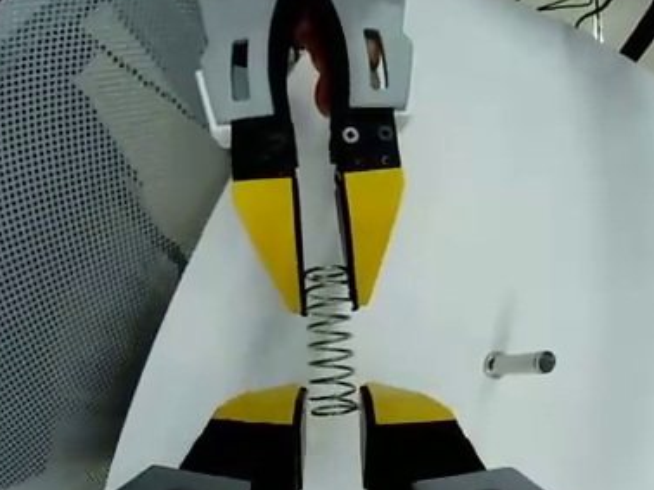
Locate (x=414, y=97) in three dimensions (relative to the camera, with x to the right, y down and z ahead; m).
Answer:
(0.069, -0.115, 0.265)

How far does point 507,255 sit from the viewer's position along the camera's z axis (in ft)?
0.725

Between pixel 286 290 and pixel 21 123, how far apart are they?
0.500ft

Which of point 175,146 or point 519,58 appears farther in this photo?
point 519,58

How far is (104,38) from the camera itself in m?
0.148

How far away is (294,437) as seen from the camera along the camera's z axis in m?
0.079

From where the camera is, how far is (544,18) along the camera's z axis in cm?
31.7

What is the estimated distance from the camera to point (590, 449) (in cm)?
17.2

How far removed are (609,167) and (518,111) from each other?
10.1cm

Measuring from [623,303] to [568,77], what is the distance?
8.97 inches

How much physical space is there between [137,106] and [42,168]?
0.238 feet

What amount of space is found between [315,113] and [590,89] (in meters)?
0.289

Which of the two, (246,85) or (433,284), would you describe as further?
(433,284)

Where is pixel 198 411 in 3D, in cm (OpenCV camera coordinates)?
(-7.4, 9.8, 18.9)

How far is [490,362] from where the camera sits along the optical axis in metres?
0.196

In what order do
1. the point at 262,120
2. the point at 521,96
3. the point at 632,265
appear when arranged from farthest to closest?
the point at 521,96 > the point at 632,265 > the point at 262,120

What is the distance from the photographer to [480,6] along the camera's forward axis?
31.6cm

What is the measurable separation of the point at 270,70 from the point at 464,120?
19.1 cm

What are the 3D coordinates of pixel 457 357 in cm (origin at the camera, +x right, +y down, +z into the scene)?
(7.7, 6.7, 19.9)

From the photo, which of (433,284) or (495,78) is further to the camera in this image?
(495,78)

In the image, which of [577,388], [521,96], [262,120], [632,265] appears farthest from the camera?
[521,96]

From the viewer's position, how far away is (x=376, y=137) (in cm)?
12.1

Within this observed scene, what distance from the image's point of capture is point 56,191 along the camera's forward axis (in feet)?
0.509
